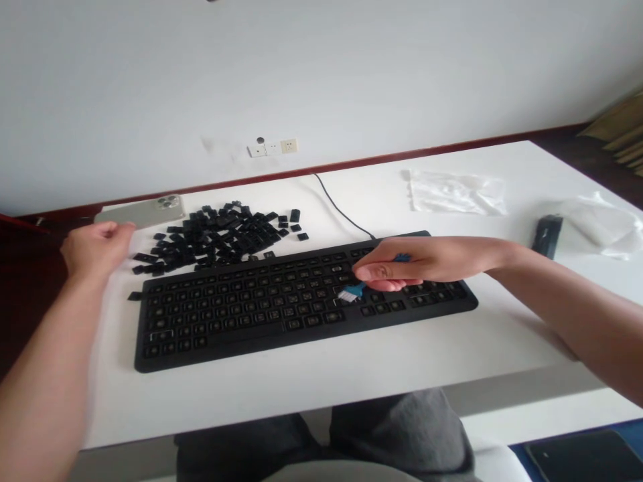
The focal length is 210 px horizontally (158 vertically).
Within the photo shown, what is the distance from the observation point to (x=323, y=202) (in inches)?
14.77

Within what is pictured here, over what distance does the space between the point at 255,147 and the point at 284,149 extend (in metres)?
0.16

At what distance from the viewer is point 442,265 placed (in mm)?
201

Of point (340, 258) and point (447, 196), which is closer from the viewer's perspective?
point (340, 258)

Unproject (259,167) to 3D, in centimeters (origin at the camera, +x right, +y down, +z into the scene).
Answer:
(-35.1, -54.0, 112.6)

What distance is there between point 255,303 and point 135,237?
10.52 inches

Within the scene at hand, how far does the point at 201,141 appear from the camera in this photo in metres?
0.97

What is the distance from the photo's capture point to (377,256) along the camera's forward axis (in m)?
0.22

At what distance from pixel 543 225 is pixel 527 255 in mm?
206

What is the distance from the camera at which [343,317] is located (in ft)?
0.85

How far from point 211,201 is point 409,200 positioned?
1.199 feet

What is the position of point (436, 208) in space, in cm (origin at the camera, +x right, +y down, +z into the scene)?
(19.2, -7.1, 37.2)

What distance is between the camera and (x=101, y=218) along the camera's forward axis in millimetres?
343

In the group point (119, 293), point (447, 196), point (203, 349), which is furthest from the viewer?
point (447, 196)

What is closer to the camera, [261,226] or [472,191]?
[261,226]

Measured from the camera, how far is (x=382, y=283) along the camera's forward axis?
0.22m

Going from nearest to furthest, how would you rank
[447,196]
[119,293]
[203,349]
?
[203,349]
[119,293]
[447,196]

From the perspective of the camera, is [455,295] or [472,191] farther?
[472,191]

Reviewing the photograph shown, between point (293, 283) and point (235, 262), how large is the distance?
10.2cm

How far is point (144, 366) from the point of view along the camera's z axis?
0.23m

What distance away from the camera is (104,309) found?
26.7 cm

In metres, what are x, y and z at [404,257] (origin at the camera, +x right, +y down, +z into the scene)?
(0.080, 0.021, 0.212)

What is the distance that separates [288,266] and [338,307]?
98 mm
